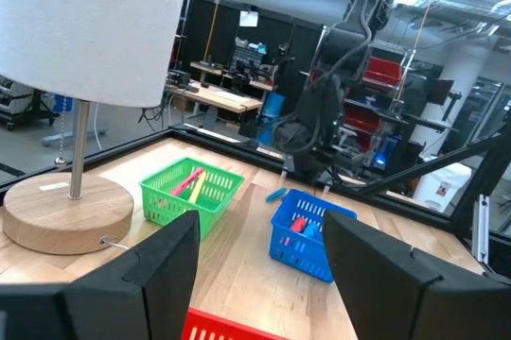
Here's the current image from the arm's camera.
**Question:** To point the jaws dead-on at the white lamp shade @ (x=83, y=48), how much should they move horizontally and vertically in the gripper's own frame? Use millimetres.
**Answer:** Go 142 mm to the left and 67 mm up.

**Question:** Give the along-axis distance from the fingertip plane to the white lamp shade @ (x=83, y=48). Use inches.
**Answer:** Still 7.3 in.

